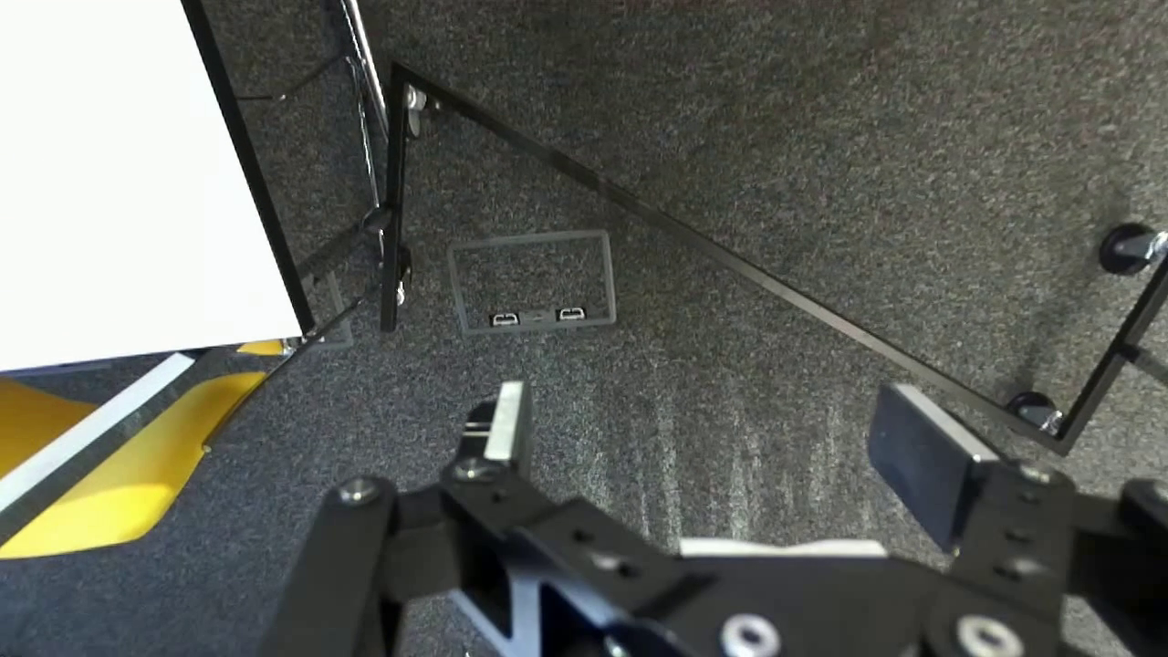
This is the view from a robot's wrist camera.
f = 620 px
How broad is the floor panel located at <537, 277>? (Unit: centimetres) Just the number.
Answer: 21.9
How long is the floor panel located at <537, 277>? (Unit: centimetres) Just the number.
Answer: 35.2
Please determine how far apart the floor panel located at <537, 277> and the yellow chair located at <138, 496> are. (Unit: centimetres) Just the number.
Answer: 81.9
